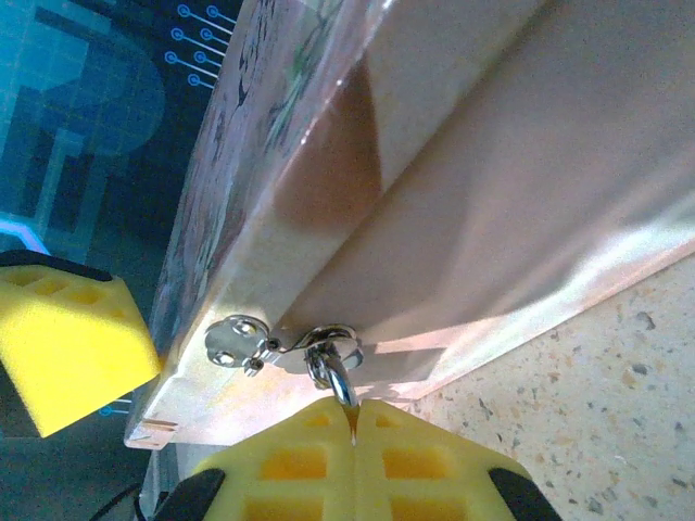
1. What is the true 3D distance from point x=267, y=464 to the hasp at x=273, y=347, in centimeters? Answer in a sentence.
The vector from point x=267, y=464 to the hasp at x=273, y=347 has a length of 3.6 cm.
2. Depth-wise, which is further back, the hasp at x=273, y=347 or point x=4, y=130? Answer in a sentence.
Between the hasp at x=273, y=347 and point x=4, y=130, the object deeper in the scene is point x=4, y=130.
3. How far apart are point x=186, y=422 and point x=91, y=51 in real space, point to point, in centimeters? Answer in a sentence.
Point x=91, y=51 lies at a distance from point x=186, y=422 of about 66.2 cm.
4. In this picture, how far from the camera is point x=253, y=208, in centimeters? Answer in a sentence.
From the lens, point x=253, y=208 is about 6.9 cm away.
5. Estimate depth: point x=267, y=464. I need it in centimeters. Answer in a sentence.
From where the picture was taken, point x=267, y=464 is about 6.9 cm away.
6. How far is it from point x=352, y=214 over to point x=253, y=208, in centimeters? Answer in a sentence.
The estimated distance from point x=253, y=208 to point x=352, y=214 is 1.6 cm.
